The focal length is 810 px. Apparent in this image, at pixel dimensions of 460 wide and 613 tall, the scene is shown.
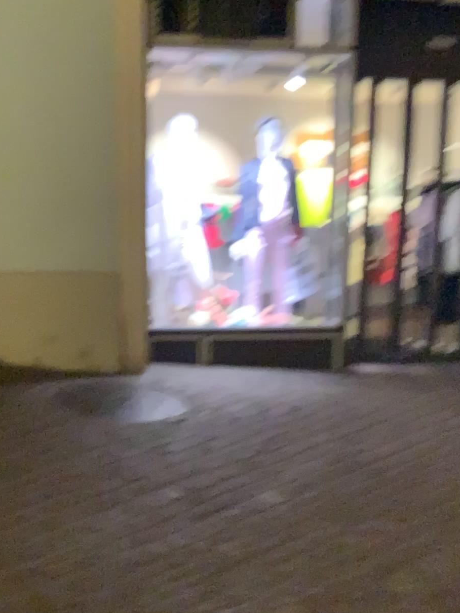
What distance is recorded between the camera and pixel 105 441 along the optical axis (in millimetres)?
3754

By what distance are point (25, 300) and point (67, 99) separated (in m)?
1.21

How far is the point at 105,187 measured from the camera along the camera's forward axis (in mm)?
4928

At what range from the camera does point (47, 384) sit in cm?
465

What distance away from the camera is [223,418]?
14.0ft

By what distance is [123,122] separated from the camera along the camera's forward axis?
4876 mm

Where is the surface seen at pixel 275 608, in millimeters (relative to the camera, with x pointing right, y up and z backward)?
(141, -919, -2427)

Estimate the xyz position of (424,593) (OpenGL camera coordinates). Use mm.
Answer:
(626, -923, -2595)

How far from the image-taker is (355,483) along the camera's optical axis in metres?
3.47

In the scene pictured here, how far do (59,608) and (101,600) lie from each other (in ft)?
0.43

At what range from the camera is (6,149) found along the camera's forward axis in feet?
15.8

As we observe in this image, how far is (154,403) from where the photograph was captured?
445 cm

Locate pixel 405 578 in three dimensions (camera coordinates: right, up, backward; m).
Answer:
(0.58, -0.90, -2.68)

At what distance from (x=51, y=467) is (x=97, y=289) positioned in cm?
178

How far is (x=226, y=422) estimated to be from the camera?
4187 millimetres
